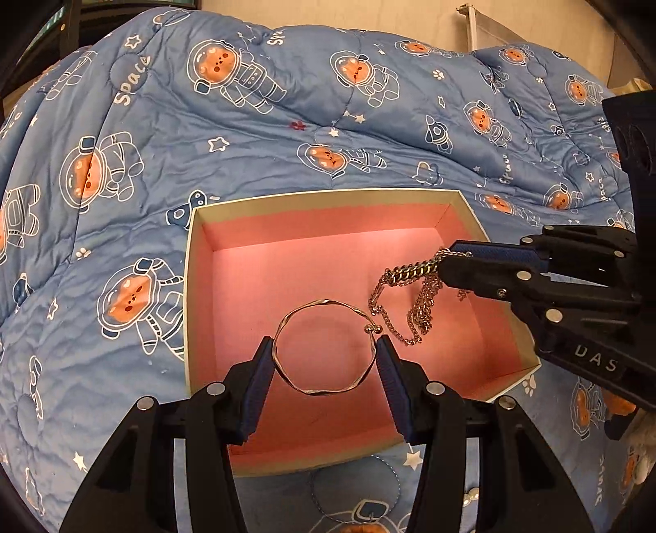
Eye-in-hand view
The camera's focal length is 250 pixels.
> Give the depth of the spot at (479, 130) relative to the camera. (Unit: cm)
Roughly 34.3 centimetres from the viewpoint.
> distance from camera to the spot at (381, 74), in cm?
Roughly 27.1 centimetres from the viewpoint.
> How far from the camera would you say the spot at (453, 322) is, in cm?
It's about 17.6 centimetres away.
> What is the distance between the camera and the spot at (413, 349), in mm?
Somewhere near 163 millimetres.
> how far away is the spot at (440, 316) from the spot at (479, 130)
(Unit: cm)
The distance is about 39.4 centimetres.
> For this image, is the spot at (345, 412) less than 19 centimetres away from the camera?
Yes
